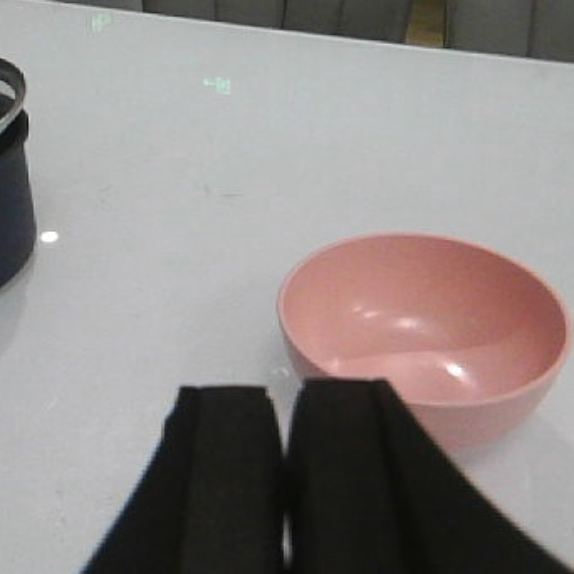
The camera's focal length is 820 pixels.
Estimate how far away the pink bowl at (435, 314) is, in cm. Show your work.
Actual span ≈ 13.5 cm
Opposite edges: (301, 264), (546, 390)
Span in the image = sqrt((546 - 301)^2 + (390 - 264)^2) = 276 px
Distance from the camera = focal length * actual span / span in the image = 820 * 13.5 / 276 = 40.1 cm
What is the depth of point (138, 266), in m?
0.522
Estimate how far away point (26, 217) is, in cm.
50.1
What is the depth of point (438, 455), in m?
0.094
